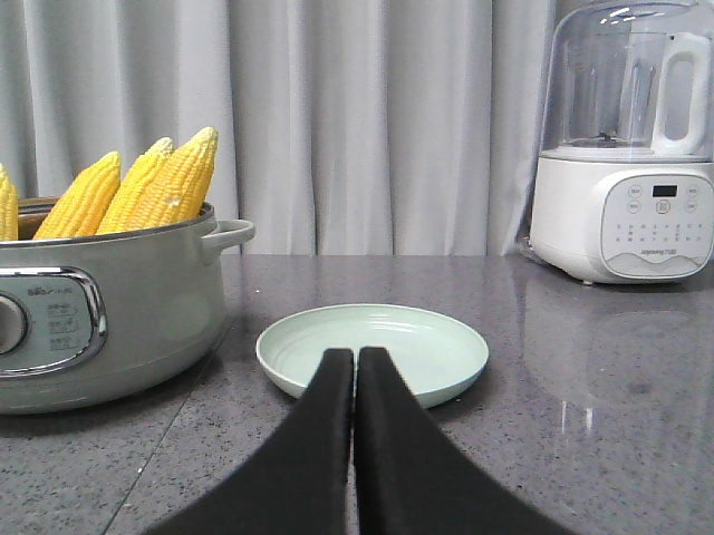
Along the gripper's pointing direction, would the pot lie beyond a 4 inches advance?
yes
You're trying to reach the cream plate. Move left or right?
Should be right.
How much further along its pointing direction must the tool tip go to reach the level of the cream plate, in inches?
Approximately 12.9 inches.
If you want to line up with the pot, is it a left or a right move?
For the pot, it's left.
